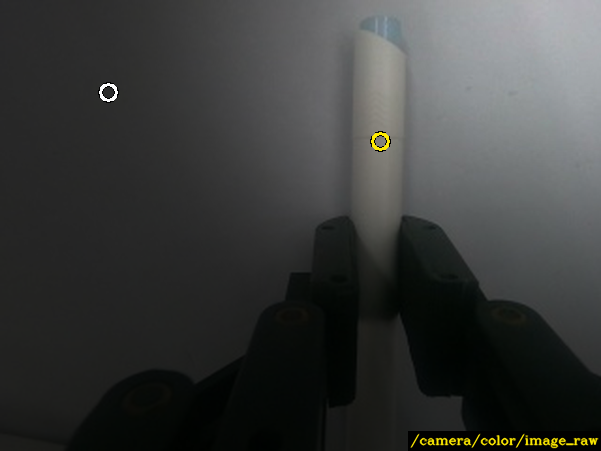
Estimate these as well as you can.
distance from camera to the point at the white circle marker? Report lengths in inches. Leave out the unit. 4.0
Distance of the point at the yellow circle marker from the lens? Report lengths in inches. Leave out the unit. 3.3
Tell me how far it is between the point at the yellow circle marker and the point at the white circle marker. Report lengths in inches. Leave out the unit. 2.6
